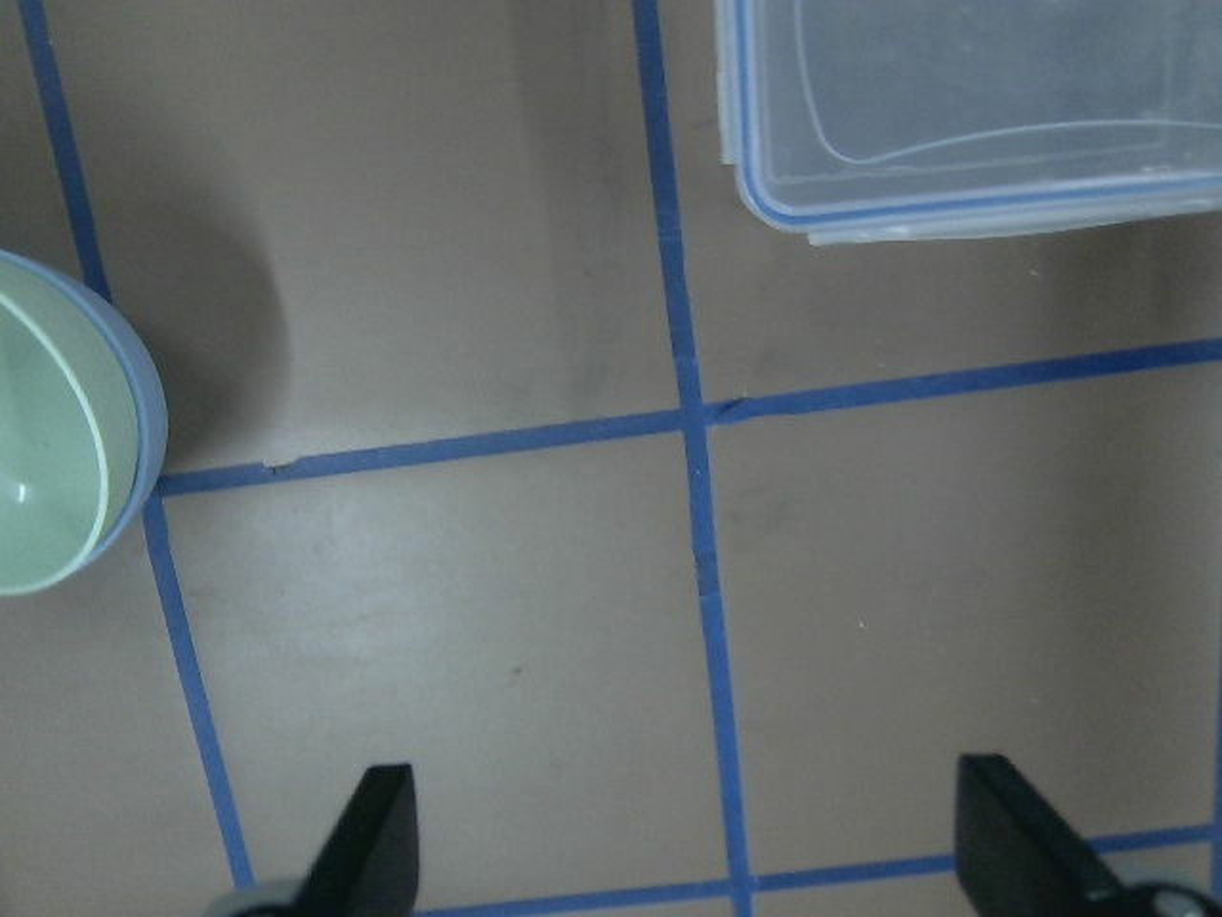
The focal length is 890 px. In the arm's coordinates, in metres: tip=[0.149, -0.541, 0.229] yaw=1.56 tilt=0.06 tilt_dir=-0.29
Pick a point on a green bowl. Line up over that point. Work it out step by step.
Green bowl: pixel (69, 440)
Going straight down, the gripper lands at: (651, 498)
Offset right in the image ≈ -0.244 m
Offset up in the image ≈ 0.034 m
Image right, in the arm's axes = (cos(yaw), sin(yaw)) = (cos(1.56), sin(1.56)) = (0.011, 1.000)
Image up, in the arm's axes = (-sin(yaw), cos(yaw)) = (-1.000, 0.011)
Move = offset right × image right + offset up × image up = -0.244 × (0.011, 1.000) + 0.034 × (-1.000, 0.011) = (-0.037, -0.244) m
Target = tip + move = (0.149, -0.541) + (-0.037, -0.244) = (0.112, -0.785) m
Distance to move = √((-0.037)² + (-0.244)²) = 0.247 m
Lined up before the move (within 0.02 m)? 0.247 ≥ 0.02, so no
